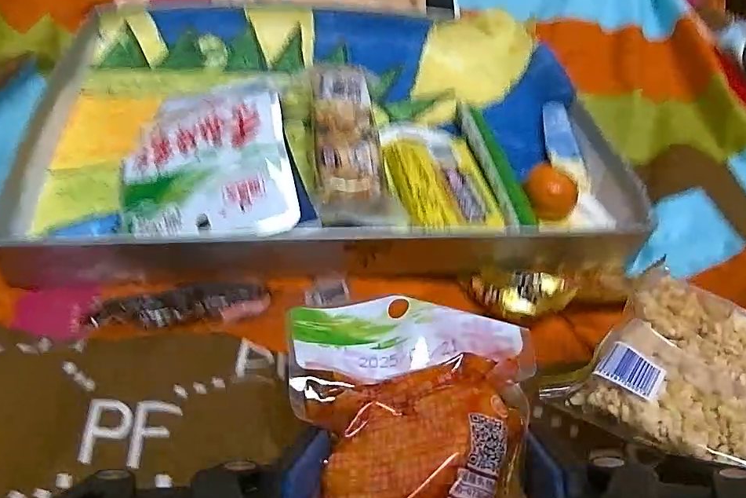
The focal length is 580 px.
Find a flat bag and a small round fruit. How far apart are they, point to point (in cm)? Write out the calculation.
Flat bag: pixel (207, 170), depth ≈ 27.1 cm
Small round fruit: pixel (551, 189), depth ≈ 32.7 cm
Difference across the image ≈ 18.1 cm
Depth difference = 32.7 - 27.1 = 5.6 cm
Straight-line distance = sqrt(difference across the image^2 + depth difference^2) = sqrt(18.1^2 + 5.6^2) = 18.9 cm
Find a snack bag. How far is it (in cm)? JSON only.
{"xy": [420, 444], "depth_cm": 13.7}
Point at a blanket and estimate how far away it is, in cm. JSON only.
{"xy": [27, 404], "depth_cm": 16.5}
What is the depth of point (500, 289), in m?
0.288
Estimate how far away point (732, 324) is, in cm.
19.5
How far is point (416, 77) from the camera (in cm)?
42.0
